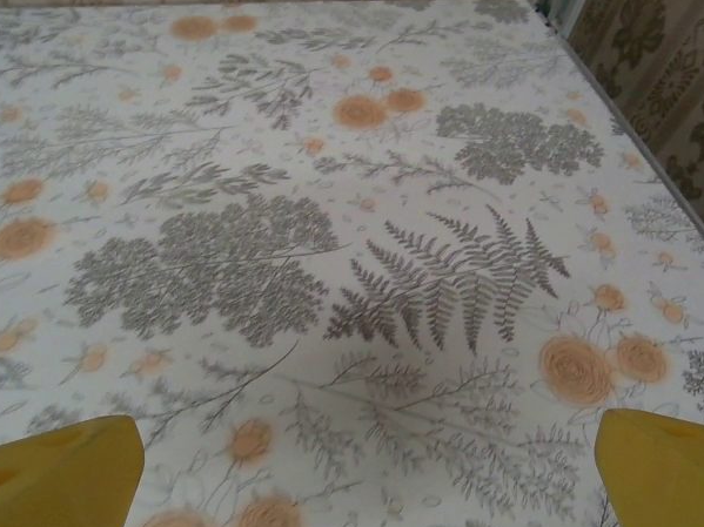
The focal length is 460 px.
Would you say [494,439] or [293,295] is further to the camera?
[293,295]

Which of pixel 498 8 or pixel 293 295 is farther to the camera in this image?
pixel 498 8

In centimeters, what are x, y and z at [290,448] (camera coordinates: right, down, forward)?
(-2.9, 8.8, 21.8)

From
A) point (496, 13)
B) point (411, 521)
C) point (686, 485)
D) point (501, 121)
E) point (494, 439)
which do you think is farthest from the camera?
point (496, 13)

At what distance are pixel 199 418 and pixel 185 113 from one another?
0.230 metres

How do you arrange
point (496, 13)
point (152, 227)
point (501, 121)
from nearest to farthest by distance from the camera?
point (152, 227)
point (501, 121)
point (496, 13)

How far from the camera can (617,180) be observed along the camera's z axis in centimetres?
33.3

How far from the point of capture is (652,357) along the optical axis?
25.5cm

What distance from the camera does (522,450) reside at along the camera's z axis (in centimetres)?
22.3

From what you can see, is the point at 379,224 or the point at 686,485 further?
the point at 379,224

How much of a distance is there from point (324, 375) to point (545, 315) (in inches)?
5.26

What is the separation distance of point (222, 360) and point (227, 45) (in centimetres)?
29.1

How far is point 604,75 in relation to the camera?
1.549 feet

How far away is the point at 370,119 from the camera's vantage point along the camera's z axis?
35.5 cm

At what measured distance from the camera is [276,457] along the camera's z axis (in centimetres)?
21.6

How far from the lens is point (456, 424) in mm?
229

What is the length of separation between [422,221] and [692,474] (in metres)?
0.241

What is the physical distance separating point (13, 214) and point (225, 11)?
0.268 metres

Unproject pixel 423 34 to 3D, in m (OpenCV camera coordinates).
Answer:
(0.068, -0.216, 0.427)

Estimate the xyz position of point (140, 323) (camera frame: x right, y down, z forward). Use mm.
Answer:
(-114, 32, 250)

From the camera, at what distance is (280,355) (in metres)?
0.244

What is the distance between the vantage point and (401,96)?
373 mm

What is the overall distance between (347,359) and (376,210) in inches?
4.17
